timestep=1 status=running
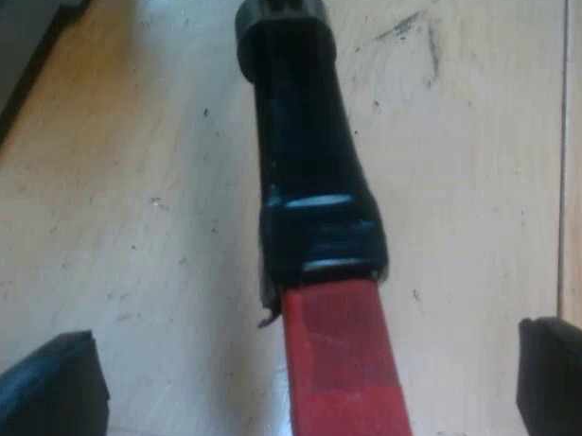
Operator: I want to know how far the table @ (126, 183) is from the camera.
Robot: ~10.1 inches.
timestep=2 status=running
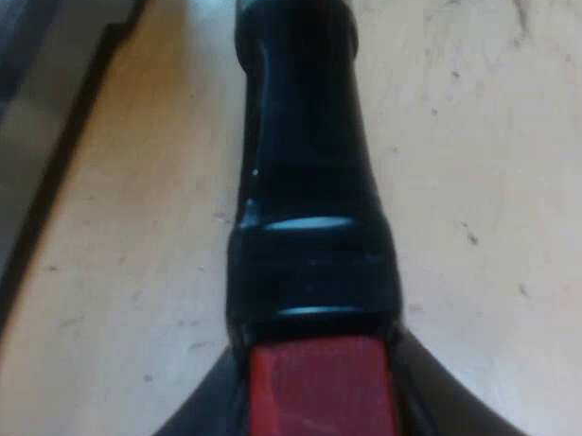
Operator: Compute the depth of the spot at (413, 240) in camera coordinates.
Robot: ~8.7 inches.
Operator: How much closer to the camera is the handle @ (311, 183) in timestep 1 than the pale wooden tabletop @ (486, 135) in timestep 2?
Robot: 4.8 inches.
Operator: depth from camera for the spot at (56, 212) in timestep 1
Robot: ~9.7 inches.
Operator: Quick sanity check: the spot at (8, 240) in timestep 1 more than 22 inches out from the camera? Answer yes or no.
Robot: No.
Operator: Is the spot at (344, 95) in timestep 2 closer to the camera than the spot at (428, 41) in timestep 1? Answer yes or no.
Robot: Yes.
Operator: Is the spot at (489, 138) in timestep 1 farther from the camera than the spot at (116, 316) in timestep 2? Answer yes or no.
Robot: Yes.
